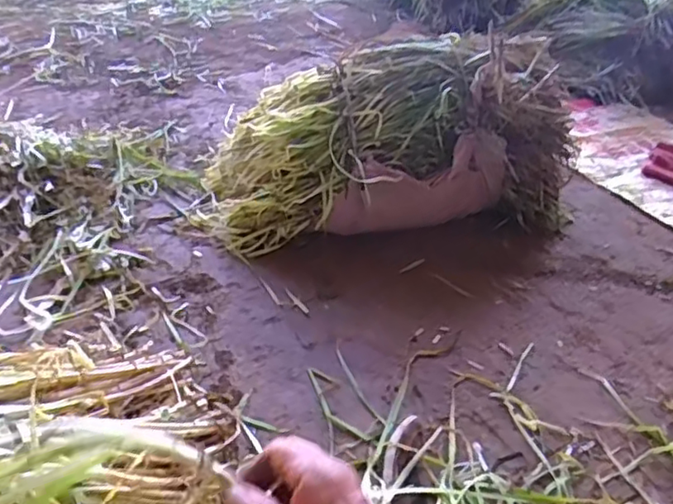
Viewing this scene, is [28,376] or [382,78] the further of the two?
[382,78]

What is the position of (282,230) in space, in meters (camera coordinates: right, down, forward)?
(-0.109, -0.044, 1.272)

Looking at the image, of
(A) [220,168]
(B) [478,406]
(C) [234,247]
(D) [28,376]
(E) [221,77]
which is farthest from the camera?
(E) [221,77]

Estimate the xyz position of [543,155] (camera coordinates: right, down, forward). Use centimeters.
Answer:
(46.1, -21.4, 141.3)

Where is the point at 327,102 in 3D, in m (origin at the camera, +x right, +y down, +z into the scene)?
(-0.018, -0.306, 1.295)

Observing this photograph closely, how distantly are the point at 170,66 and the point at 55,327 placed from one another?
1.394 meters

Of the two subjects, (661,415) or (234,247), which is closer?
(661,415)

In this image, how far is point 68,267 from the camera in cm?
117.5

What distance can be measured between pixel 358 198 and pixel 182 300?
1.293 feet

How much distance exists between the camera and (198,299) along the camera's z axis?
1.168 m

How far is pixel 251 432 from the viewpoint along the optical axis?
2.987ft

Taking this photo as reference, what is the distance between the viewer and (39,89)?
196.1cm

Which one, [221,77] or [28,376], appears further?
[221,77]

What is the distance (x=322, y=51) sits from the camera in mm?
2488

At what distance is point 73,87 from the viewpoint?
78.72 inches

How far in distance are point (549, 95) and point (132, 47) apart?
1.553m

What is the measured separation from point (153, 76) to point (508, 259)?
1.389m

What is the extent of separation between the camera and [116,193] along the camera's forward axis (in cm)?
141.1

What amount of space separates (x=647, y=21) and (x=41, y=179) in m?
2.101

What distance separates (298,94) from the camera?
1.324 meters

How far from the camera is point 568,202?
1.592m

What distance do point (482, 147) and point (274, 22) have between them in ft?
5.368

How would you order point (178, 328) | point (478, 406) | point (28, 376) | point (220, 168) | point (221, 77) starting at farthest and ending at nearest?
point (221, 77) → point (220, 168) → point (178, 328) → point (478, 406) → point (28, 376)
